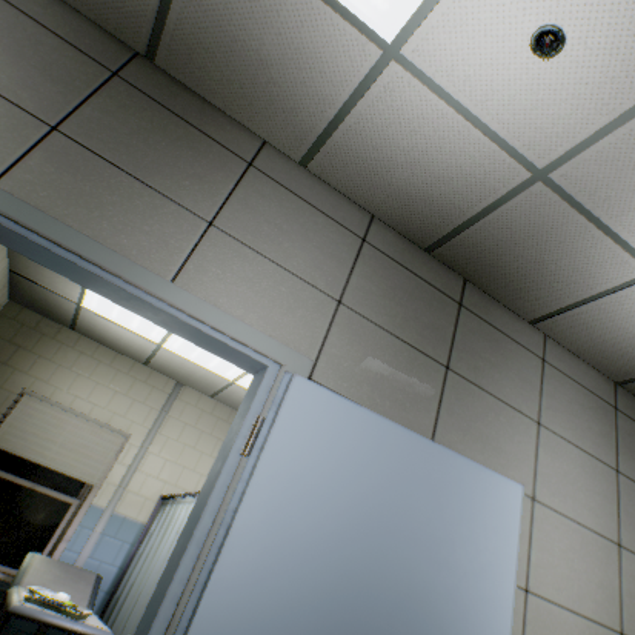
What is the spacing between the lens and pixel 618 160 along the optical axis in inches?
86.1

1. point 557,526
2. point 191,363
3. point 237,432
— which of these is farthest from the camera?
point 191,363

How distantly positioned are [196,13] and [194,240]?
1121 millimetres

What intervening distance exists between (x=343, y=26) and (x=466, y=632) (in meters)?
2.81

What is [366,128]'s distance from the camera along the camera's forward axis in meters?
2.57

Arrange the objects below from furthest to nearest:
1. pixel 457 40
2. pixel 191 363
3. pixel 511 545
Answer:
1. pixel 191 363
2. pixel 511 545
3. pixel 457 40

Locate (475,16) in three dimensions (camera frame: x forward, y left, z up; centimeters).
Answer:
(189, -67, 128)

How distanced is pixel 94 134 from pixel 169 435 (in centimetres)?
529

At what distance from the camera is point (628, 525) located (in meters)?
3.31

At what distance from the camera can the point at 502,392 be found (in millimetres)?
3167

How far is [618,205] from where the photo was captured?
7.86 feet

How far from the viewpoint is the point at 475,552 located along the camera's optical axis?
2460mm

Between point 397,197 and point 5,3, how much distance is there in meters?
2.22

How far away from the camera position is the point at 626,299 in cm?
295

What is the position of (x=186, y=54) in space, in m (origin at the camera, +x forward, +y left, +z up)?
(2.60, 0.69, 1.42)

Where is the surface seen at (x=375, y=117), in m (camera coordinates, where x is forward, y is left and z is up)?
(2.49, -0.31, 1.07)

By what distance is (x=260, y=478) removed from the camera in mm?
2215

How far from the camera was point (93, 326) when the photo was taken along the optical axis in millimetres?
6565

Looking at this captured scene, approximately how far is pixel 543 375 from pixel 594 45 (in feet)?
7.45

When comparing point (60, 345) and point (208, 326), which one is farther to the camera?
point (60, 345)

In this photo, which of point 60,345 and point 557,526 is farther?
point 60,345

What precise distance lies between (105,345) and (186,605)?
18.1 ft

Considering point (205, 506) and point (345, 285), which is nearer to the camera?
point (205, 506)
